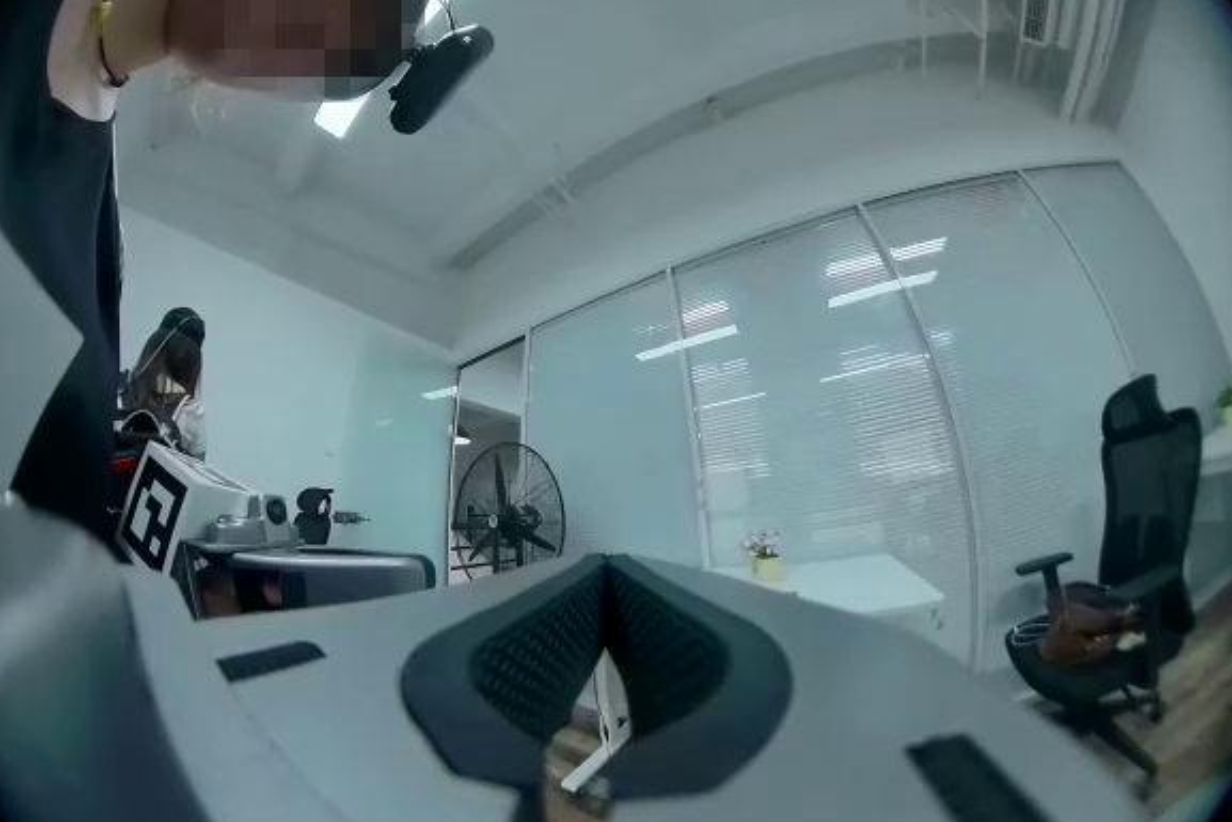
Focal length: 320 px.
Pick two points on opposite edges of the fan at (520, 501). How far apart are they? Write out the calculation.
Physical size ~ 61.7 cm
Endpoints: (452, 522), (559, 490)
Size in the image = sqrt((559 - 452)**2 + (522 - 490)**2) = 112 px
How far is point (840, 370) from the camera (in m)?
1.181
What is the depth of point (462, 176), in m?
2.149
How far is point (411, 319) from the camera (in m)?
2.491
